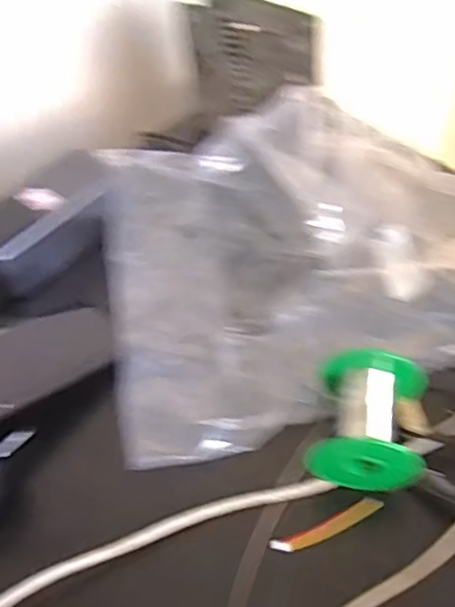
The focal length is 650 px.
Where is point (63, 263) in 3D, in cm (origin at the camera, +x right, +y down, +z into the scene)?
(-13.0, -2.9, 56.6)

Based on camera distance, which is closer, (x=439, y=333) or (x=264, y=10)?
(x=439, y=333)

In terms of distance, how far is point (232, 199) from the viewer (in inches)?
23.38

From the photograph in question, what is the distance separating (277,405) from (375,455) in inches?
3.42

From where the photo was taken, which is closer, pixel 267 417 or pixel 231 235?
pixel 267 417

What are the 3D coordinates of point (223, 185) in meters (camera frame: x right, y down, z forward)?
(0.000, -0.097, 0.586)

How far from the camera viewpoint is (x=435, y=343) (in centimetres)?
47.9

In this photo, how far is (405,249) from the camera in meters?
0.533

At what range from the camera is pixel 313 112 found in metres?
0.570

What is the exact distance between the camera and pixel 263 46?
57.7 cm

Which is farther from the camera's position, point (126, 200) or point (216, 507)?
point (126, 200)

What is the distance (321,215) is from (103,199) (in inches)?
7.02

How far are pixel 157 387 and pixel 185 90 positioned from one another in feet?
1.059

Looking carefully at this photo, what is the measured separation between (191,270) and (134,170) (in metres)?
0.096

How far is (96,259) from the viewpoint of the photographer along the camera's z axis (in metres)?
0.583

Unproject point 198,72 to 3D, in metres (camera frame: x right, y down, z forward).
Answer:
(-0.020, -0.200, 0.631)

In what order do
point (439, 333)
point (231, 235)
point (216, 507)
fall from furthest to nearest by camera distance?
1. point (231, 235)
2. point (439, 333)
3. point (216, 507)

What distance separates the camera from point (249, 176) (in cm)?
58.8

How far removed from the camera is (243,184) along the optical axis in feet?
1.940

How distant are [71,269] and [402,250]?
27.5 centimetres

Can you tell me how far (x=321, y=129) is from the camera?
57.5cm

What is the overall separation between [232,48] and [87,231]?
0.636ft

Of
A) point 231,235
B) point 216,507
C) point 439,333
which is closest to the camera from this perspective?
point 216,507
